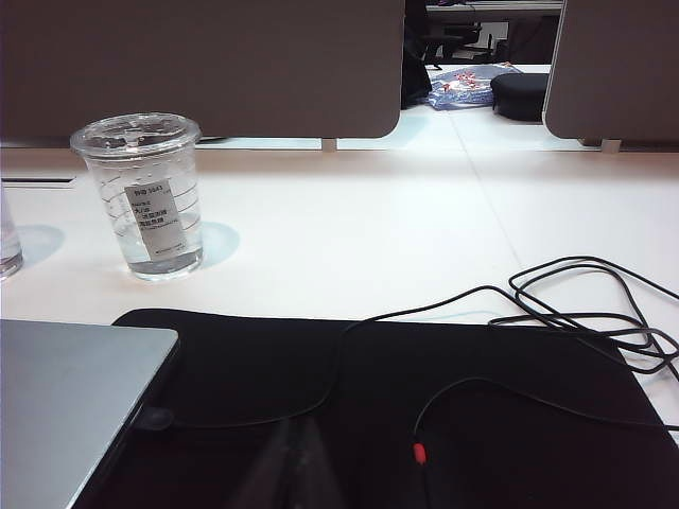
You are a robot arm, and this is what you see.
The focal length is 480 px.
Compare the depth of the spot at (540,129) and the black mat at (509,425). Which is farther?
The spot at (540,129).
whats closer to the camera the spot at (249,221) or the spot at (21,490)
The spot at (21,490).
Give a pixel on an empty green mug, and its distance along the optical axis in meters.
No empty green mug in view, so I can't say.
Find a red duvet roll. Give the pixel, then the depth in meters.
This image doesn't seem to have a red duvet roll in it.
